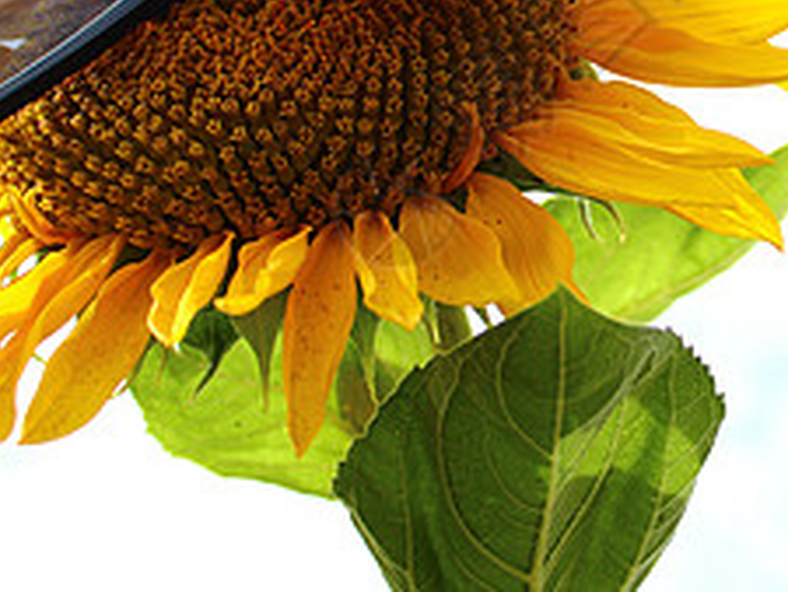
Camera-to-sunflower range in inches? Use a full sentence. The camera sees the sunflower at a depth of 16.9 inches.
